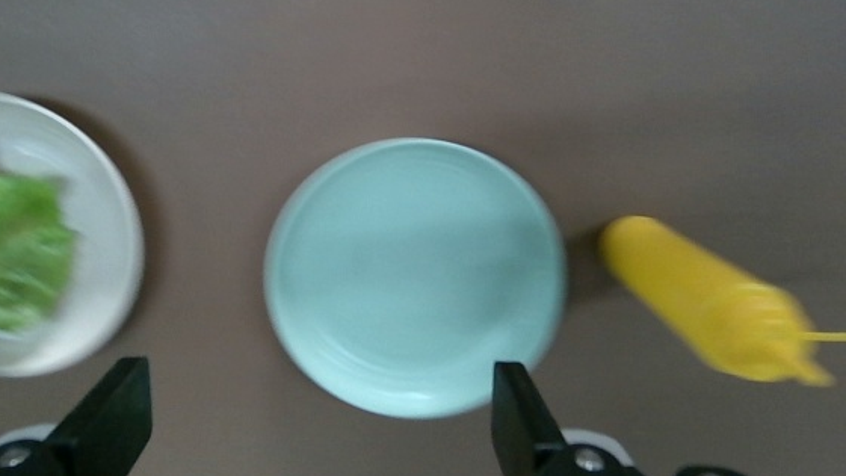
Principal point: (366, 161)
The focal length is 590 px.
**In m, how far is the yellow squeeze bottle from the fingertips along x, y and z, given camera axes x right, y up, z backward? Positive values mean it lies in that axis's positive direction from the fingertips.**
0.187, -0.017, -0.106

